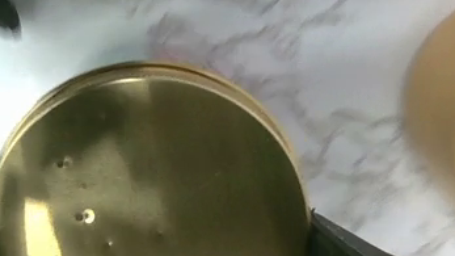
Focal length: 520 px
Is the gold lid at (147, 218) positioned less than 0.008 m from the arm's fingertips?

no

